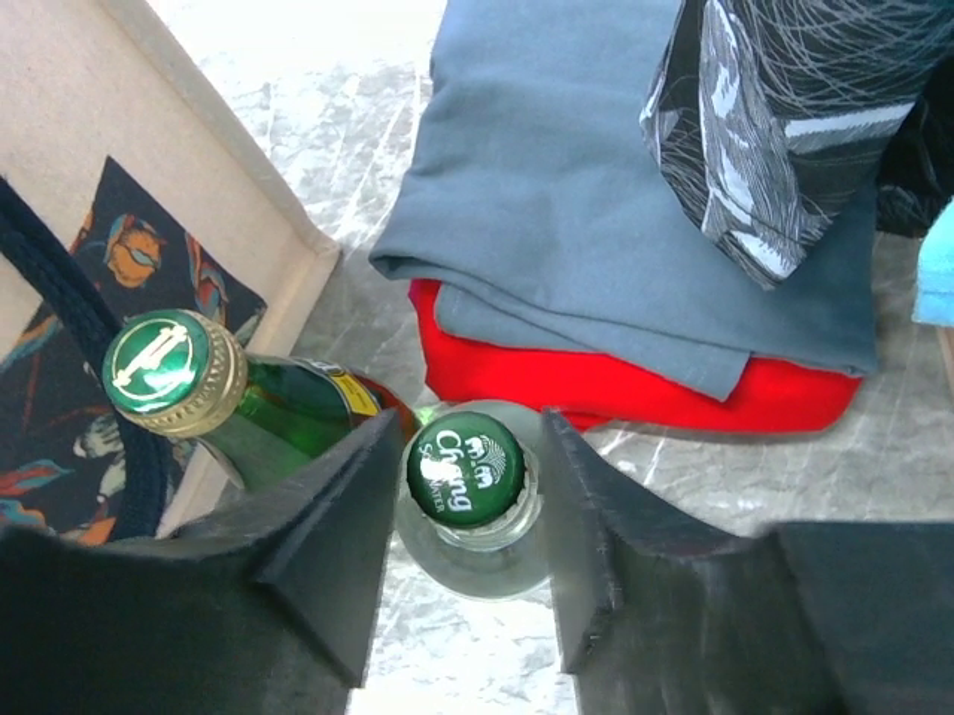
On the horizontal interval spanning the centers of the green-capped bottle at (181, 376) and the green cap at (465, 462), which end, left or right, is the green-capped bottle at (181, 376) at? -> Left
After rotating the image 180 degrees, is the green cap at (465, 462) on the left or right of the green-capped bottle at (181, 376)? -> Left
